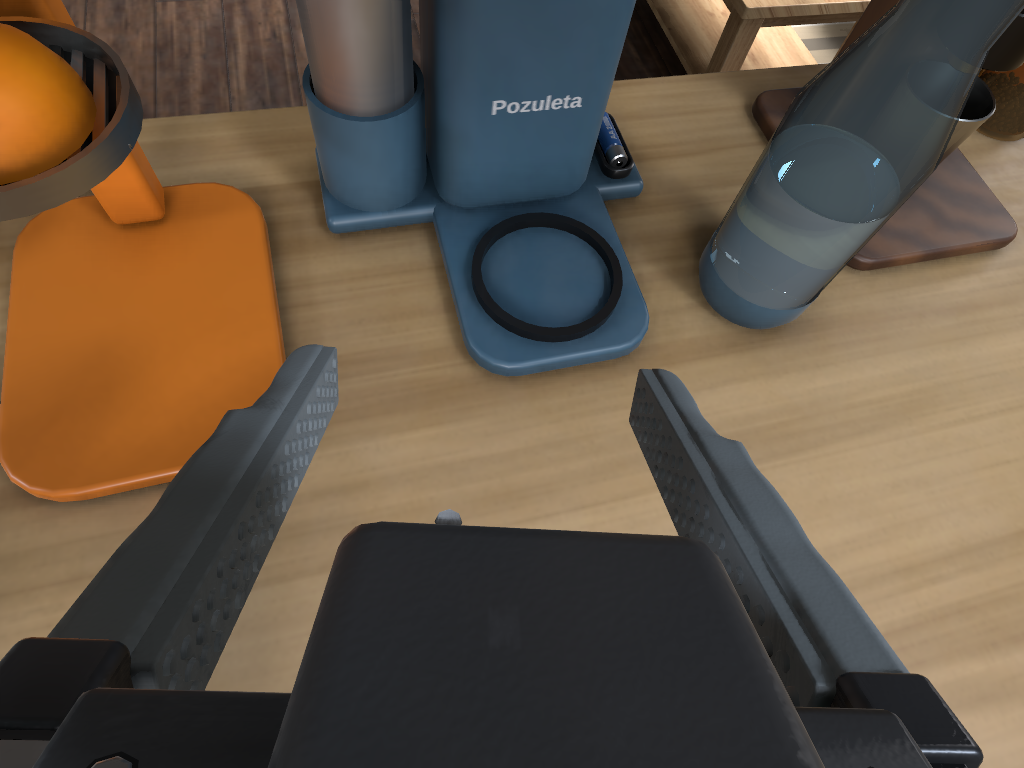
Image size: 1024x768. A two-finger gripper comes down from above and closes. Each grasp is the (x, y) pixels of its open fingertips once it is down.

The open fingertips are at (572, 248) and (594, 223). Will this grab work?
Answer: No

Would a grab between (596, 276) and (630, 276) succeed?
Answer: Yes

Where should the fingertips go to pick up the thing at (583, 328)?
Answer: [[591, 287], [634, 298]]

